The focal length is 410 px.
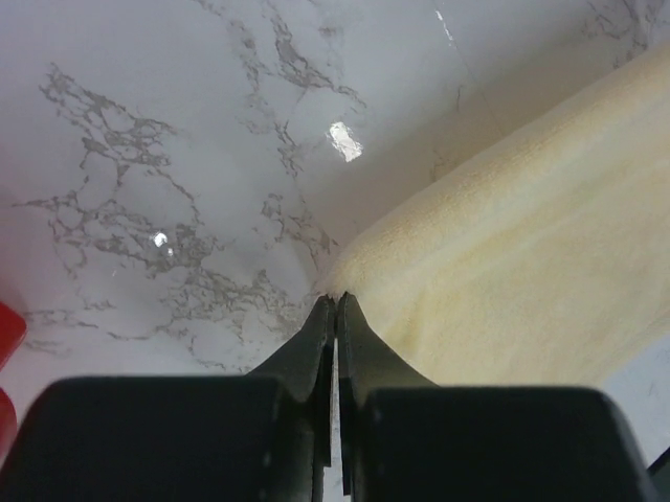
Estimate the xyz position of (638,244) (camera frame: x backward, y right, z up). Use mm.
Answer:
(-264, 193, 5)

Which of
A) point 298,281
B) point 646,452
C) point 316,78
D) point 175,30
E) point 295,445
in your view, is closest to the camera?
point 295,445

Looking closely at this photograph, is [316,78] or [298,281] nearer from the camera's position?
[316,78]

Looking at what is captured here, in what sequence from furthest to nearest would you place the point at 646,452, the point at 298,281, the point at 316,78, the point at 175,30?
1. the point at 646,452
2. the point at 298,281
3. the point at 316,78
4. the point at 175,30

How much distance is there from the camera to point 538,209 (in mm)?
222

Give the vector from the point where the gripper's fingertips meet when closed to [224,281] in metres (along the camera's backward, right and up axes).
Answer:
(-0.046, -0.054, 0.005)

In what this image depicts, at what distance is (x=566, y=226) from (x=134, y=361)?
0.245m

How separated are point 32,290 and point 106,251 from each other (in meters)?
0.033

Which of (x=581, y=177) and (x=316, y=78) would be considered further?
(x=581, y=177)

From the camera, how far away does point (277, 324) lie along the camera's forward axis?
0.688ft

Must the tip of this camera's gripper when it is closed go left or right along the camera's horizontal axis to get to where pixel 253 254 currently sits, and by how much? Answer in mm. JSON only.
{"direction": "left", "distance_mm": 40}

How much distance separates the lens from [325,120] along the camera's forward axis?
18.9 cm

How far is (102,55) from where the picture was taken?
0.514 feet

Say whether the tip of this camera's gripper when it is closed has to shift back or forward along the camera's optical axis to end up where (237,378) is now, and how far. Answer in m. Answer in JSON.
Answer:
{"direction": "back", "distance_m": 0.115}

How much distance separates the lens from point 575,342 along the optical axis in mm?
272

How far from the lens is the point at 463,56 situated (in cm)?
20.1

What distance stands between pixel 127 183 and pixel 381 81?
122mm

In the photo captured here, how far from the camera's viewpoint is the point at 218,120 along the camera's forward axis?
0.576ft

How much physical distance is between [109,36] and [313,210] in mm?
108

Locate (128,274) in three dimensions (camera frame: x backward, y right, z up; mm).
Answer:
(-181, -94, -10)

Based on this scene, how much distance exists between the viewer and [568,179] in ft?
0.719

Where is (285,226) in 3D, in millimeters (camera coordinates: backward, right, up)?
(-197, -27, 13)

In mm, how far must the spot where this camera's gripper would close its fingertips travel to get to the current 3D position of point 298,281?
61

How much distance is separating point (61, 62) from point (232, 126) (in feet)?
0.216

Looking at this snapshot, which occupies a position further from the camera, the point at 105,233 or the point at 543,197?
the point at 543,197

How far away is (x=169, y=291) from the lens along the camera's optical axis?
0.188 metres

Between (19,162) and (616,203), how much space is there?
0.306 m
